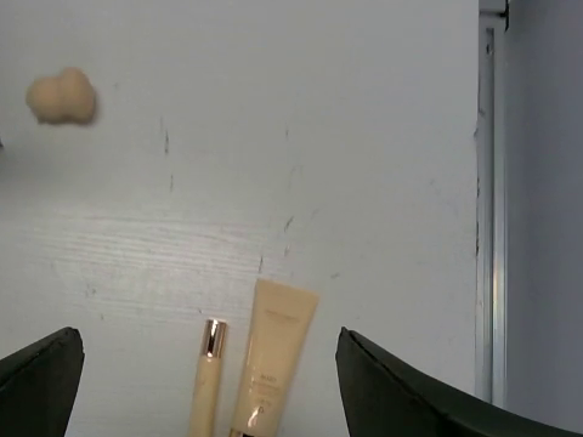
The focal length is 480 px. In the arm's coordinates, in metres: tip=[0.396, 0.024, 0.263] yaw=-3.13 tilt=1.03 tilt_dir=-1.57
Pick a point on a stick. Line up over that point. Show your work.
Stick: at (201, 403)
Where the gripper would land: (215, 348)
Offset right in the picture ≈ -0.012 m
Offset up in the picture ≈ -0.044 m
Picture right, in the arm's axes = (cos(yaw), sin(yaw)) = (cos(-3.13), sin(-3.13)) = (-1.000, -0.012)
Picture up, in the arm's axes = (-sin(yaw), cos(yaw)) = (0.012, -1.000)
Move = offset right * picture right + offset up * picture up = -0.012 * (-1.000, -0.012) + (-0.044) * (0.012, -1.000) = (0.011, 0.044) m
Goal = tip + move = (0.396, 0.024) + (0.011, 0.044) = (0.407, 0.068) m
Distance to move = sqrt(0.011^2 + 0.044^2) = 0.045 m
Lined up already (within 0.02 m)? 0.045 >= 0.02, so no
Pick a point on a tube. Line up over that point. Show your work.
Tube: at (265, 367)
Where the gripper would land: (215, 348)
Offset right in the picture ≈ 0.039 m
Offset up in the picture ≈ -0.014 m
Picture right, in the arm's axes = (cos(yaw), sin(yaw)) = (cos(-3.13), sin(-3.13)) = (-1.000, -0.012)
Picture up, in the arm's axes = (-sin(yaw), cos(yaw)) = (0.012, -1.000)
Move = offset right * picture right + offset up * picture up = 0.039 * (-1.000, -0.012) + (-0.014) * (0.012, -1.000) = (-0.039, 0.014) m
Goal = tip + move = (0.396, 0.024) + (-0.039, 0.014) = (0.357, 0.038) m
Distance to move = sqrt((-0.039)^2 + 0.014^2) = 0.041 m
Lined up already (within 0.02 m)? 0.041 >= 0.02, so no
